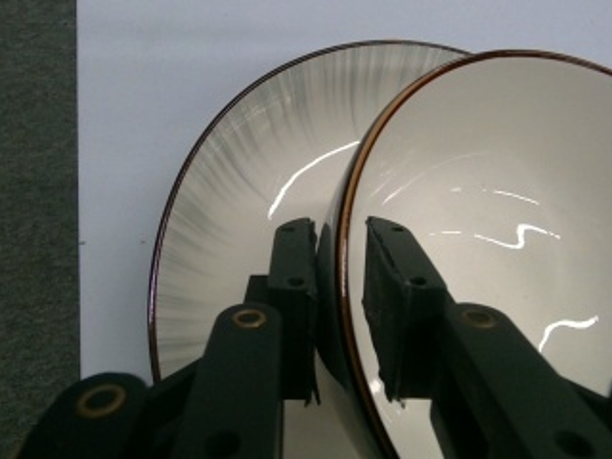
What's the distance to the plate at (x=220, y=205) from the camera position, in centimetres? 13cm
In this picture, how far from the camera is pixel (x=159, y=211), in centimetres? 14cm
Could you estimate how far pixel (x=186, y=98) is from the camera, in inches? 6in
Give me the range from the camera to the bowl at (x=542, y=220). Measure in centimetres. 13cm
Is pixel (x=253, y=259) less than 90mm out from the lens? no
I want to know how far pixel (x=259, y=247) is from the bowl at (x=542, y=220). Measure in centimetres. 9cm
